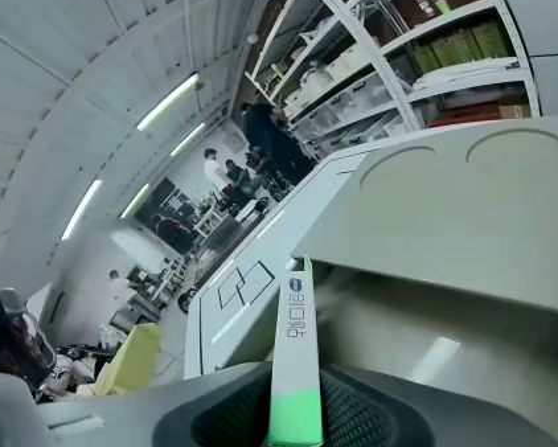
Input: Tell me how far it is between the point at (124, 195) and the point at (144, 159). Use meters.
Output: 1.216
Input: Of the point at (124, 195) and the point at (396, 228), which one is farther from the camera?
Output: point at (124, 195)
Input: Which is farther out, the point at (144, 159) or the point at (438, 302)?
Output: point at (144, 159)
